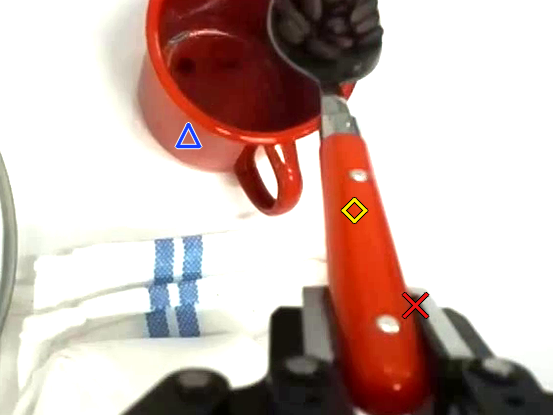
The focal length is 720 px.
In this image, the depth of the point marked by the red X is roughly 0.168m.
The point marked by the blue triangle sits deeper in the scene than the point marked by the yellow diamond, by 0.136m.
